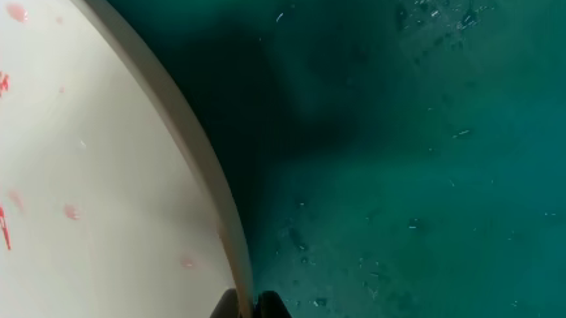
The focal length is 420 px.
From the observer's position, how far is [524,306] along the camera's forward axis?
13.4cm

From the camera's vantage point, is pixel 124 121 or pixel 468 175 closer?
pixel 124 121

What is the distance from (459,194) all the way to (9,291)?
139 millimetres

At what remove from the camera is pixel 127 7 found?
0.404ft

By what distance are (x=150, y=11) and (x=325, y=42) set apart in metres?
0.05

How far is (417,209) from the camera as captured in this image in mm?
129

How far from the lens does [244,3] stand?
119 millimetres

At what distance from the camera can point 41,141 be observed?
0.11 metres

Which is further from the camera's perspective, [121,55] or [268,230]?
[268,230]

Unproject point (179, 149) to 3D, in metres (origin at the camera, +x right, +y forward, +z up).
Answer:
(-0.024, 0.098, 0.002)

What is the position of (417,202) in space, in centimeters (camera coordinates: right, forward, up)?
(4.0, 12.9, -1.3)

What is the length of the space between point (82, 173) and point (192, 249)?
0.04 m

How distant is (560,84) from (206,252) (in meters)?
0.10

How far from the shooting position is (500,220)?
0.417 ft

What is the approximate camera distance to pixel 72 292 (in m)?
0.12

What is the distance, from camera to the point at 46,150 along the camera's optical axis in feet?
0.35

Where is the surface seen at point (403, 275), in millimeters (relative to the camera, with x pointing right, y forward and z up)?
(37, 136, -37)

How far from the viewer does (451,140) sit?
0.402ft

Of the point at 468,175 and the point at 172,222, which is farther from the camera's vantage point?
the point at 468,175

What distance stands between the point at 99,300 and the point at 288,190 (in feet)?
0.21

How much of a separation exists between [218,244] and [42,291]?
6.1 centimetres
